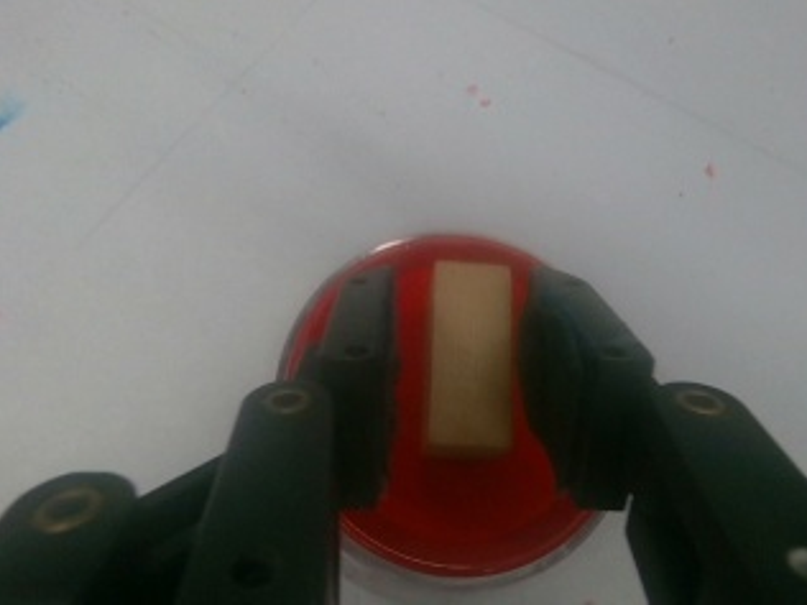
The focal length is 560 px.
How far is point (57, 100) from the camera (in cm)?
16.0
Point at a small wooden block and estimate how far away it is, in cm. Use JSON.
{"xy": [471, 358], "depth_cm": 9.3}
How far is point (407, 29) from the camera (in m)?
0.18
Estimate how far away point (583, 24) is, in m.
0.18
